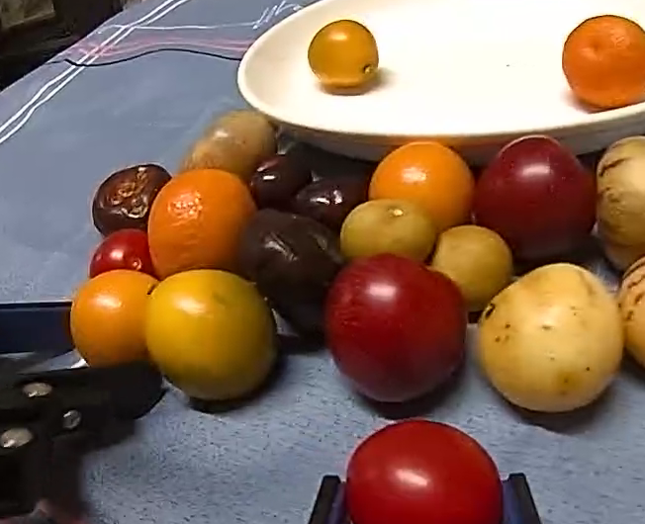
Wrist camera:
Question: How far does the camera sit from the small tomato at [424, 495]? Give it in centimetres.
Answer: It's roughly 10.1 centimetres from the lens.

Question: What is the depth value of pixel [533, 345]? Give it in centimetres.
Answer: Maybe 13.7 centimetres.

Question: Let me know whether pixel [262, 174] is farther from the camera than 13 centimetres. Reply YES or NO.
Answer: YES.

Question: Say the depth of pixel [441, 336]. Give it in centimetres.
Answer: Roughly 15.1 centimetres from the viewpoint.

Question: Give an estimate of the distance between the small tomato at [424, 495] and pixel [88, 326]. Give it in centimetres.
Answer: Roughly 13.2 centimetres in a straight line.

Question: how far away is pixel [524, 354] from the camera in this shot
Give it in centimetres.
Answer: That's 13.8 centimetres.

